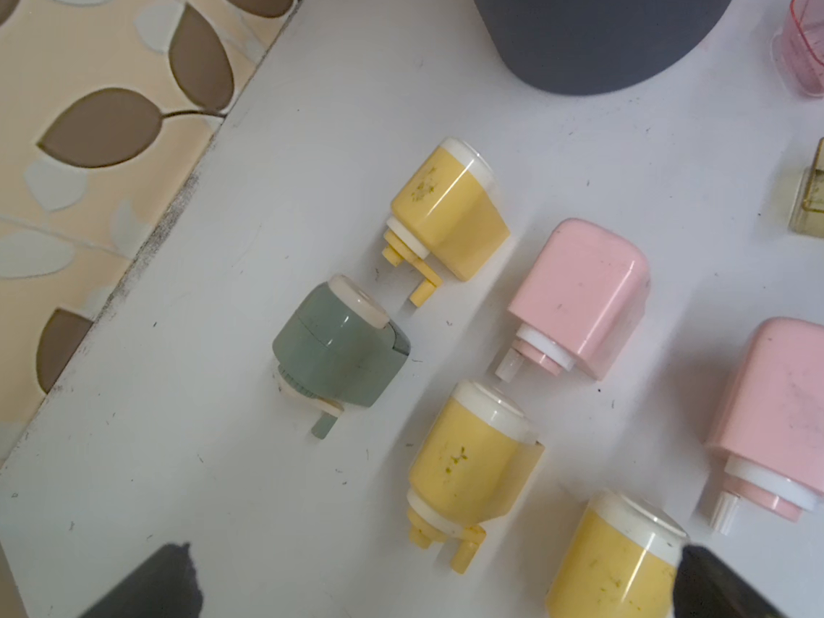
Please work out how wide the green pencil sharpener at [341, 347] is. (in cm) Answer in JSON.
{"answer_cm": 8.0}
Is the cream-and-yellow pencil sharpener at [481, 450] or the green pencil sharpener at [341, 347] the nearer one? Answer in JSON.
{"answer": "cream-and-yellow pencil sharpener"}
